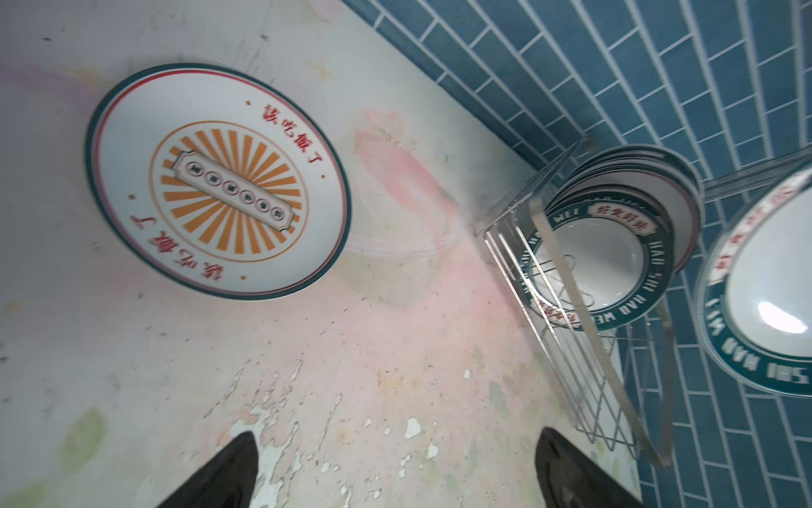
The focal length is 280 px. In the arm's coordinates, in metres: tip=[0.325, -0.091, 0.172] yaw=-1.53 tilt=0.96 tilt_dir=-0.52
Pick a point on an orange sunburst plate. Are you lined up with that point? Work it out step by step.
Orange sunburst plate: pixel (220, 184)
Going straight down, the gripper lands at: (262, 403)
Offset right in the picture ≈ -0.054 m
Offset up in the picture ≈ 0.155 m
Picture right, in the arm's axes = (cos(yaw), sin(yaw)) = (cos(-1.53), sin(-1.53)) = (0.041, -0.999)
Picture up, in the arm's axes = (-sin(yaw), cos(yaw)) = (0.999, 0.041)
Move = offset right × picture right + offset up × picture up = -0.054 × (0.041, -0.999) + 0.155 × (0.999, 0.041) = (0.153, 0.060) m
Target = tip + move = (0.325, -0.091) + (0.153, 0.060) = (0.478, -0.031) m
Length of the move = √(0.153² + 0.060²) = 0.164 m
Lined up (within 0.02 m)? 0.164 ≥ 0.02, so no
